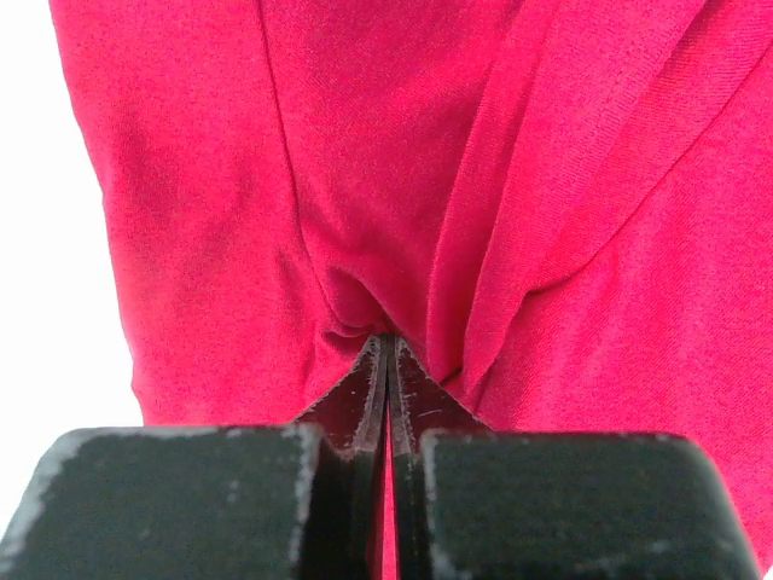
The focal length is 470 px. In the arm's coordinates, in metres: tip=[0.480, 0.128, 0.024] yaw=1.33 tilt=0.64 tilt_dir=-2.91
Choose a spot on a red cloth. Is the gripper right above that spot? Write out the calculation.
Red cloth: at (524, 186)
Where the gripper would land: (388, 346)
Offset right in the picture ≈ 0.039 m
Offset up in the picture ≈ 0.053 m
Picture right, in the arm's axes = (cos(yaw), sin(yaw)) = (cos(1.33), sin(1.33)) = (0.238, 0.971)
Picture up, in the arm's axes = (-sin(yaw), cos(yaw)) = (-0.971, 0.238)
Move = offset right × picture right + offset up × picture up = 0.039 × (0.238, 0.971) + 0.053 × (-0.971, 0.238) = (-0.042, 0.050) m
New position = tip + move = (0.480, 0.128) + (-0.042, 0.050) = (0.438, 0.178) m
Length of the move = √((-0.042)² + 0.050²) = 0.065 m
Lined up (within 0.02 m)? 0.065 ≥ 0.02, so no
